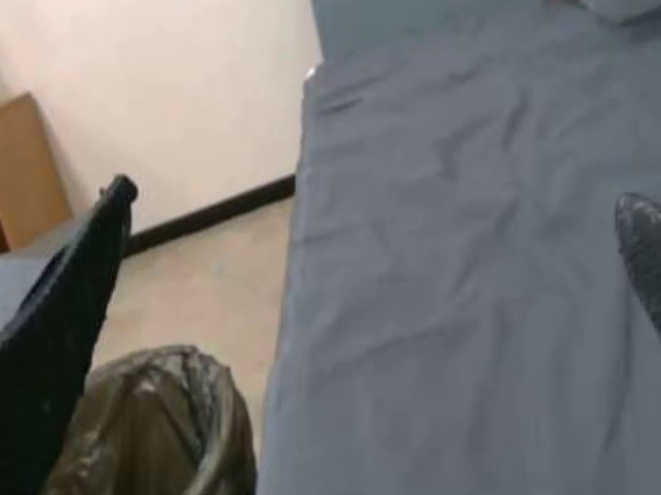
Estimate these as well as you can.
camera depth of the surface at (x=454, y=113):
665 millimetres
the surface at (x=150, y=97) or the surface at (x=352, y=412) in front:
the surface at (x=352, y=412)
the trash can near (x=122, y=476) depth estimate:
536 millimetres
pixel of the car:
not in this picture
